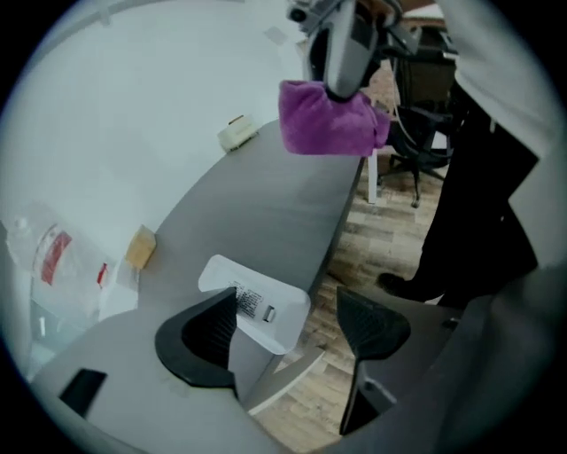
Q: What distance separates the surface at (270, 103) from the camera (centimeters)? Number only.
A: 87.4
Q: What distance separates the surface at (246, 169) from the camera (centimeters)? Number only.
A: 34.3
Q: What distance separates the surface at (330, 336) from the camera (centimeters)? Number only.
A: 57.0
Q: What distance separates the surface at (215, 196) from the camera (centimeters)? Number only.
A: 33.1
Q: What distance separates the surface at (191, 192) from the camera (centimeters)? Number only.
A: 53.9
Q: What distance separates the surface at (234, 209) from the camera (centimeters)? Number only.
A: 23.5
Q: Let me know the depth of the surface at (347, 333). I need it in centimeters. Number only.
A: 6.4
